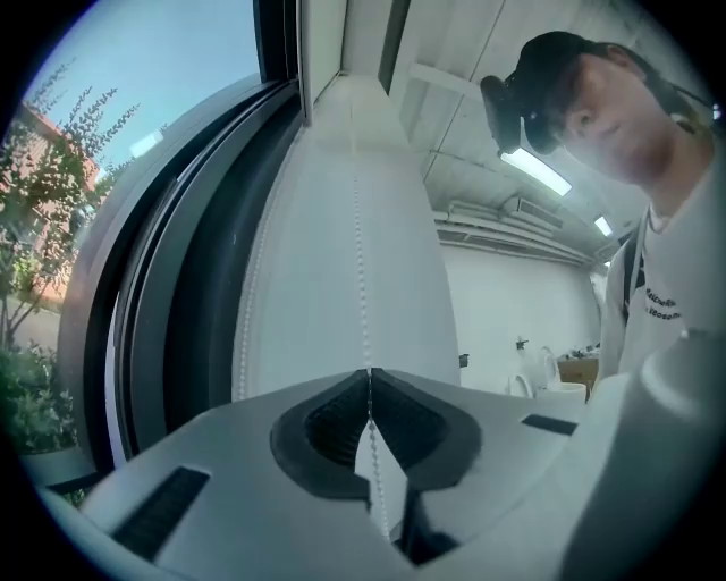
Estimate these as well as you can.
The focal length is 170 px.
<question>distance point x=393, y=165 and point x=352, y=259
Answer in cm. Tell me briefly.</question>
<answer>Roughly 17.8 centimeters.</answer>
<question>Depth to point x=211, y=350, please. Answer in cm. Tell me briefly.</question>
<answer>It's about 10.8 centimeters away.</answer>
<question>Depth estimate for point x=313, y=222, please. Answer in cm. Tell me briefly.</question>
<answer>19.2 centimeters or so.</answer>
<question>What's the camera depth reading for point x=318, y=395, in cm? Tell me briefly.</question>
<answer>Roughly 7.2 centimeters from the viewpoint.</answer>
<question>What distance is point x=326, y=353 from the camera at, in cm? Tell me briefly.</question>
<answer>15.9 centimeters or so.</answer>
